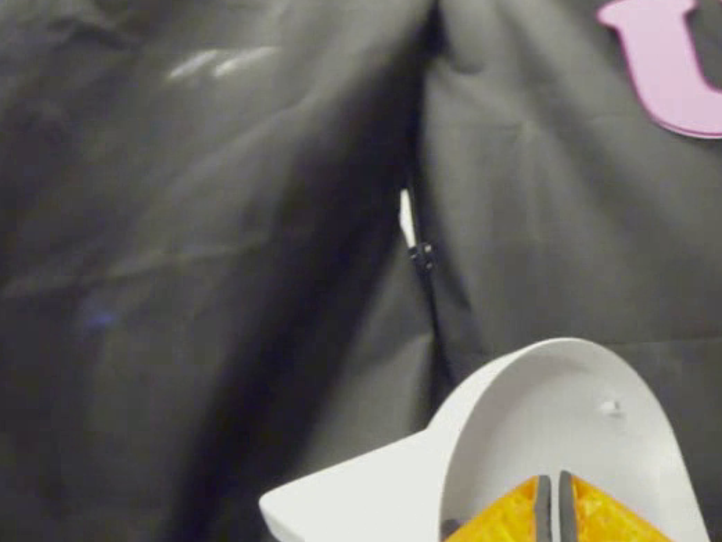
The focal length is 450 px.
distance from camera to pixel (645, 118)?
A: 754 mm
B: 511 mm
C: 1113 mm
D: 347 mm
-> B: 511 mm
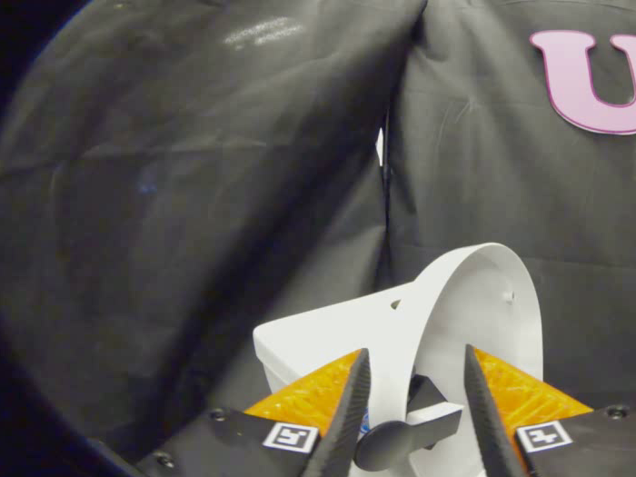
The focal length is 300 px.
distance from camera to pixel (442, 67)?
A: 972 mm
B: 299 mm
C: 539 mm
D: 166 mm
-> C: 539 mm
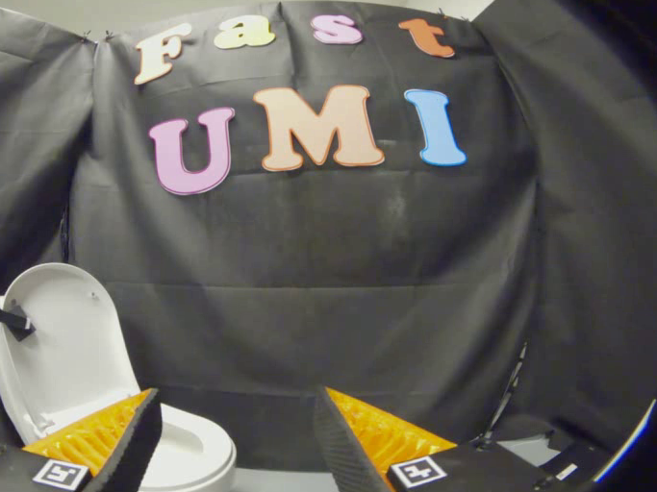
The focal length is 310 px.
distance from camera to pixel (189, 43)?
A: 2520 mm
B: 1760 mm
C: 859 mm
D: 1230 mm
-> C: 859 mm
